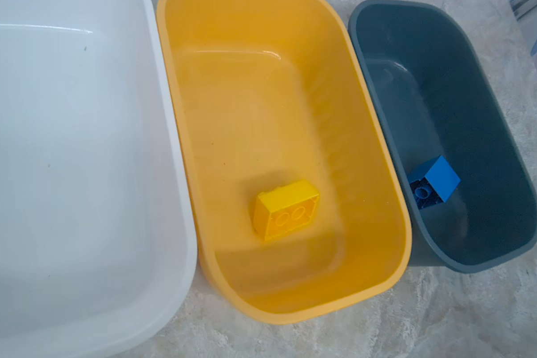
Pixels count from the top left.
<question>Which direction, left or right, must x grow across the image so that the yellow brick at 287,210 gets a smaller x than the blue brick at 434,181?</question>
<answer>right</answer>
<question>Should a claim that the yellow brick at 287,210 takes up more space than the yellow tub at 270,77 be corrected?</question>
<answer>yes</answer>
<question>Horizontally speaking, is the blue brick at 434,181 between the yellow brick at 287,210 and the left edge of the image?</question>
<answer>no</answer>
